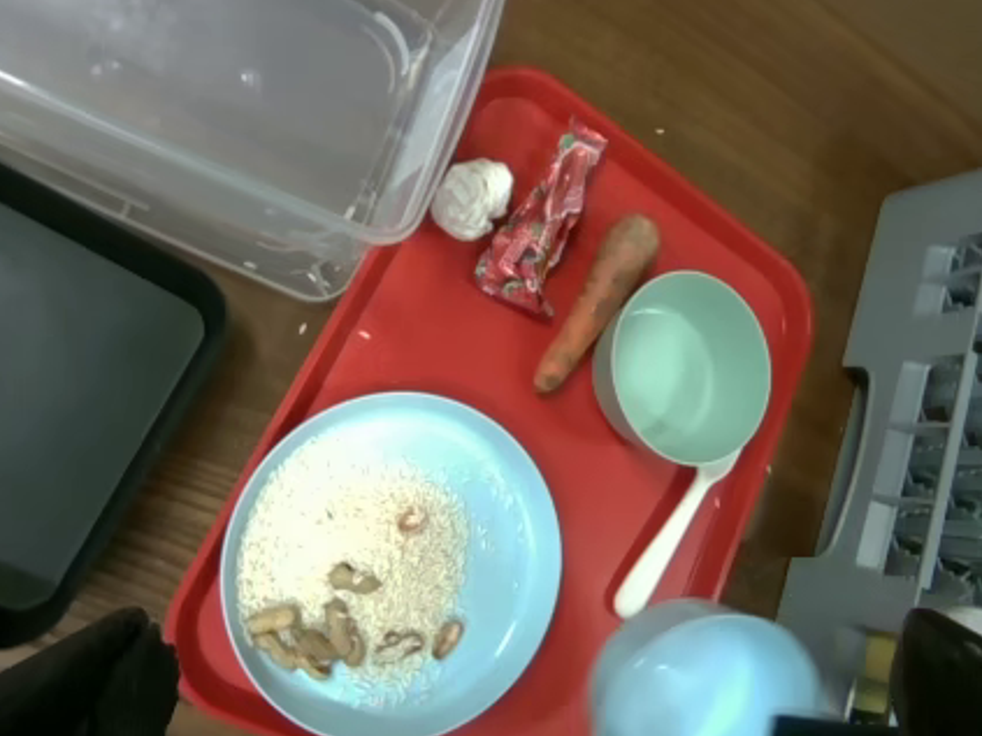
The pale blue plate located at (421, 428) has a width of 0.183 metres.
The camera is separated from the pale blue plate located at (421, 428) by 0.420 metres.
